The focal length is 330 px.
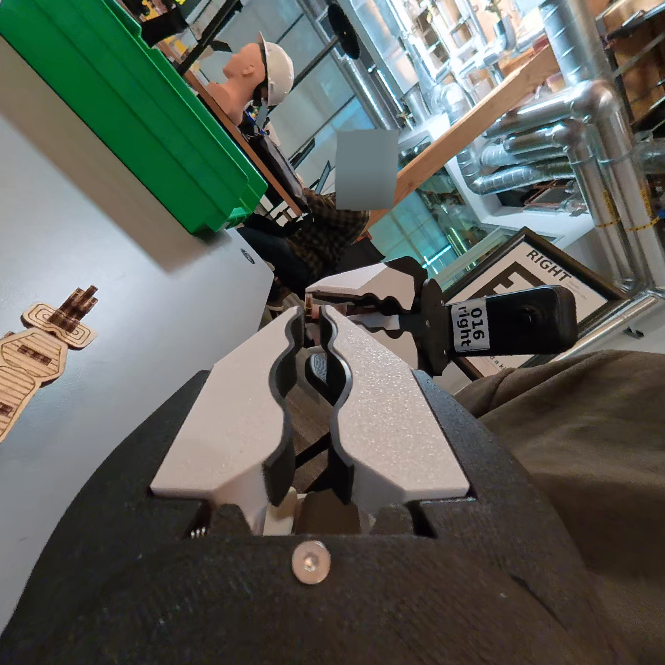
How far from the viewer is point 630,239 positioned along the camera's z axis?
2442 mm

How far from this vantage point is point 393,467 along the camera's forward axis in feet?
0.23

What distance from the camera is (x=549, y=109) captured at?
232.0 cm

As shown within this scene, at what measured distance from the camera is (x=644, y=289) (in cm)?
265.5

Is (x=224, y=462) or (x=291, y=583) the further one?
(x=224, y=462)

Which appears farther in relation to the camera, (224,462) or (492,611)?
(224,462)

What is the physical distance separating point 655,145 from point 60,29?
3.01 meters

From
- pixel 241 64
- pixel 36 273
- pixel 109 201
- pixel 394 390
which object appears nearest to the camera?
pixel 394 390

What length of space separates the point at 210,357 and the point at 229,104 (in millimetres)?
1659

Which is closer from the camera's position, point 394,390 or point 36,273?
point 394,390

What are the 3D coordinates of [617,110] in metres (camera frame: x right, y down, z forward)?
(1.639, -1.272, 2.020)

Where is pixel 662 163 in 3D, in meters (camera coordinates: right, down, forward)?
(2.007, -1.024, 2.141)

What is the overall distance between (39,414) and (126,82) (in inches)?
14.68

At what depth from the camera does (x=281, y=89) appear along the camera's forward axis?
153.1 centimetres

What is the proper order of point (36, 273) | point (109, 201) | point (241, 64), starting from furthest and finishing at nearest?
point (241, 64), point (109, 201), point (36, 273)

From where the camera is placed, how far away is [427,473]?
6.8 cm

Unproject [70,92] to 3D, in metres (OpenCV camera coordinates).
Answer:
(-0.282, -0.254, 0.341)

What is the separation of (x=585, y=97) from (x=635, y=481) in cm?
268.2

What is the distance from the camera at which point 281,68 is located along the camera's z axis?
4.834ft

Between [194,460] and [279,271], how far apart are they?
212.7 centimetres

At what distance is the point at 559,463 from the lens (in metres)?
0.25

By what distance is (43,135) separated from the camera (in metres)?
0.27

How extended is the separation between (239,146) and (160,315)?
1626 millimetres
